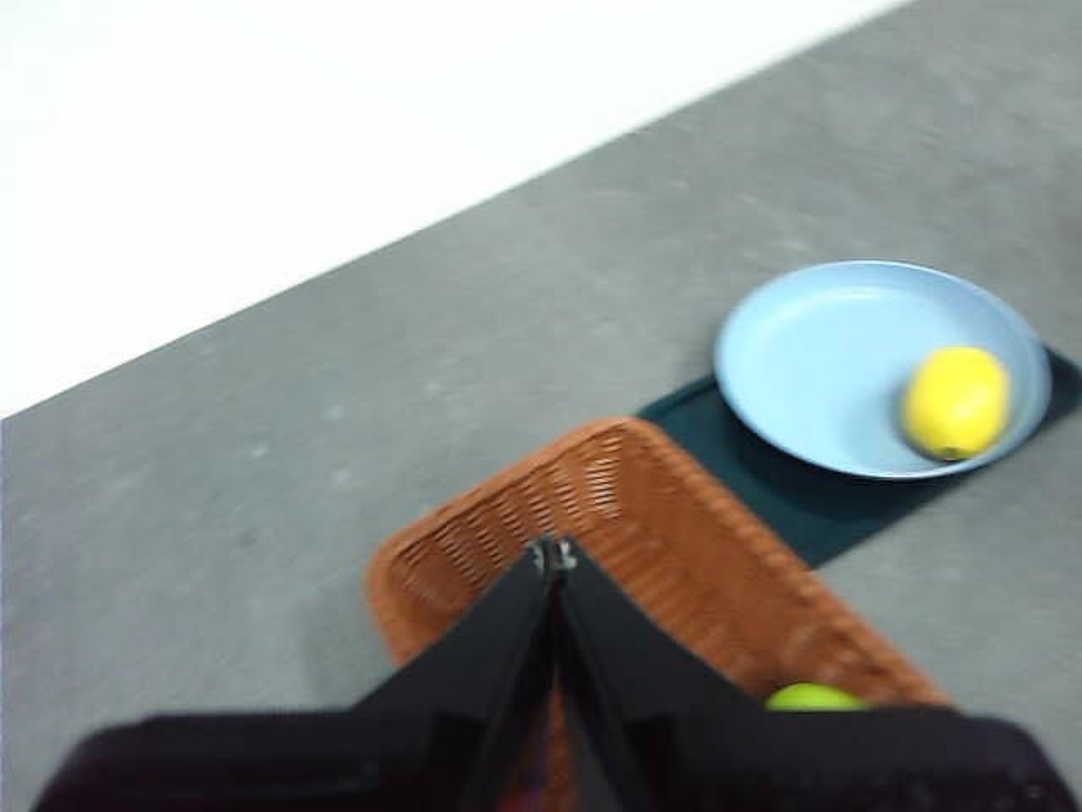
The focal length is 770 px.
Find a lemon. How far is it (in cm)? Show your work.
Position in the image: (956, 405)
Endpoints: (955, 347), (955, 459)
Size in pixels = 459 − 347 = 112 px
True size ≈ 7.4 cm
Distance from the camera = focal length × true size ÷ size in pixels = 770 × 7.4 ÷ 112 = 50.9 cm
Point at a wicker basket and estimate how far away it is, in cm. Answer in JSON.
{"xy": [614, 482], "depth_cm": 48.7}
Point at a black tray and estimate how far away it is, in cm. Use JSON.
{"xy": [824, 511], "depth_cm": 47.5}
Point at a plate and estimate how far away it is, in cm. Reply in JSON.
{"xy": [820, 351], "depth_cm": 56.7}
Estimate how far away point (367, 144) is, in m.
0.700
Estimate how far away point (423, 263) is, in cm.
74.5
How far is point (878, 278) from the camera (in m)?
0.590
